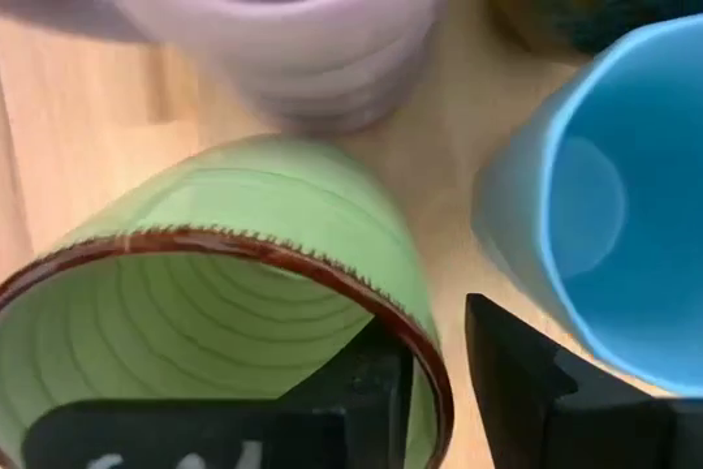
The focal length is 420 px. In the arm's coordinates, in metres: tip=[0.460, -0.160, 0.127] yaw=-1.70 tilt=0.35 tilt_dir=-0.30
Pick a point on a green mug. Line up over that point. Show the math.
Green mug: at (199, 297)
Where the gripper would land: (414, 274)
Gap right in the image ≈ -0.078 m
Gap up in the image ≈ -0.003 m
Image right, in the arm's axes = (cos(yaw), sin(yaw)) = (cos(-1.70), sin(-1.70)) = (-0.129, -0.992)
Image up, in the arm's axes = (-sin(yaw), cos(yaw)) = (0.992, -0.129)
Move = gap right × image right + gap up × image up = -0.078 × (-0.129, -0.992) + (-0.003) × (0.992, -0.129) = (0.007, 0.078) m
Target = tip + move = (0.460, -0.160) + (0.007, 0.078) = (0.467, -0.082) m
Length of the move = √(0.007² + 0.078²) = 0.078 m
Lined up before the move (within 0.02 m)? 0.078 ≥ 0.02, so no
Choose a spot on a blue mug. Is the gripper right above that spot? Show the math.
Blue mug: at (647, 203)
Where the gripper would land: (414, 274)
Gap right in the image ≈ 0.090 m
Gap up in the image ≈ 0.031 m
Image right, in the arm's axes = (cos(yaw), sin(yaw)) = (cos(-1.70), sin(-1.70)) = (-0.129, -0.992)
Image up, in the arm's axes = (-sin(yaw), cos(yaw)) = (0.992, -0.129)
Move = gap right × image right + gap up × image up = 0.090 × (-0.129, -0.992) + 0.031 × (0.992, -0.129) = (0.019, -0.093) m
Target = tip + move = (0.460, -0.160) + (0.019, -0.093) = (0.479, -0.253) m
Length of the move = √(0.019² + (-0.093)²) = 0.095 m
Lined up (within 0.02 m)? 0.095 ≥ 0.02, so no
